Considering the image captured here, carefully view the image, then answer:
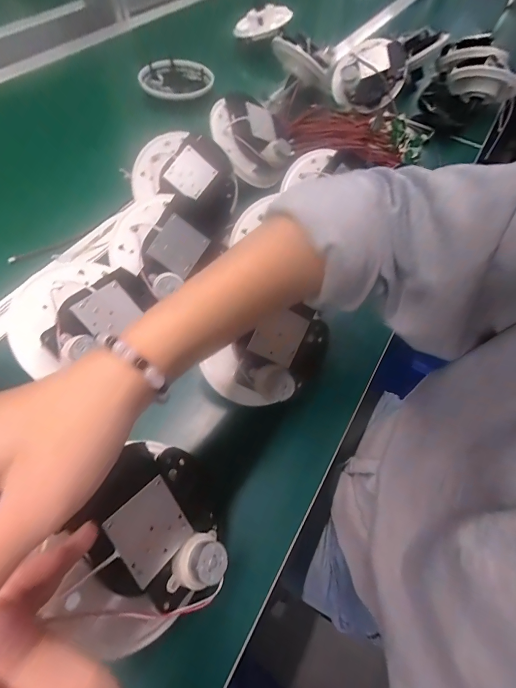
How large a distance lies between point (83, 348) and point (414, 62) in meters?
0.77

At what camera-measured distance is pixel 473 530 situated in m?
0.21

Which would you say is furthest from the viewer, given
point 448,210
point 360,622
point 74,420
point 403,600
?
point 360,622

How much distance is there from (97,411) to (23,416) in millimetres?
25

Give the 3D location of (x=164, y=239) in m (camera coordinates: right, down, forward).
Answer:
(-0.092, -0.103, 0.321)

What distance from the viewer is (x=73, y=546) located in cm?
16.9

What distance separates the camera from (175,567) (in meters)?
0.22

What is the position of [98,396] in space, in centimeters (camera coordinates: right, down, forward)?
(-6.5, 2.1, 13.2)

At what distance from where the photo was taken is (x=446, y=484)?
281 mm

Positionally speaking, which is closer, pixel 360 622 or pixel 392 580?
pixel 392 580

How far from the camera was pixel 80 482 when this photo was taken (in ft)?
0.39

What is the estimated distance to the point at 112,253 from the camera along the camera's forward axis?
33.9cm

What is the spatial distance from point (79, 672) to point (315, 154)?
1.569 feet

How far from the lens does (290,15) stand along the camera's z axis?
68.5 centimetres

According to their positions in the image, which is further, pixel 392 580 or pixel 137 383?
pixel 392 580

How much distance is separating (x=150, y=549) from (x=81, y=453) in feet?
0.40

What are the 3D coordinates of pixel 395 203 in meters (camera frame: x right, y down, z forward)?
(0.086, -0.088, 0.204)

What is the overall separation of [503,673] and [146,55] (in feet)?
4.52

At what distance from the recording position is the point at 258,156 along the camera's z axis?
1.461ft

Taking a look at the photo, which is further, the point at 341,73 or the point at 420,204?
the point at 341,73

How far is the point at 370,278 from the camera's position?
0.22m

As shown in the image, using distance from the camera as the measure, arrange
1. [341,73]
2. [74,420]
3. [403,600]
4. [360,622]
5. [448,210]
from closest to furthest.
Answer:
[74,420] < [448,210] < [403,600] < [360,622] < [341,73]

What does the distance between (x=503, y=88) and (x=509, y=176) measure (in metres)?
0.63
